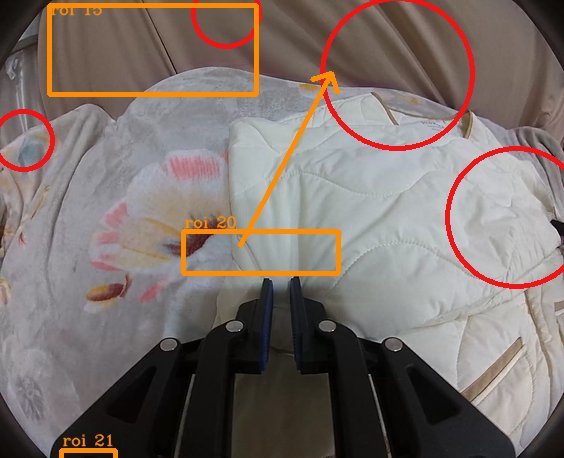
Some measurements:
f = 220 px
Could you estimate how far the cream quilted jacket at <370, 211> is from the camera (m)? 0.149
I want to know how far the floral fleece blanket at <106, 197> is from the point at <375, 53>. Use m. 0.505
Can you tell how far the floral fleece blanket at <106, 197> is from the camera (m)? 0.206
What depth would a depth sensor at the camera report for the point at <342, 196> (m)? 0.161
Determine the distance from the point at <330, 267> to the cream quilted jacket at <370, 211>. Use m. 0.053
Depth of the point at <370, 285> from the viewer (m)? 0.121
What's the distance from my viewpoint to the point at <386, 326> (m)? 0.107
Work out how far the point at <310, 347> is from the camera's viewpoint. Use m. 0.074
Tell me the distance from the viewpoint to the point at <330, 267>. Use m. 0.132
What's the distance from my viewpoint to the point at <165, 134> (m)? 0.253
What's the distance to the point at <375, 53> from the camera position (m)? 0.287
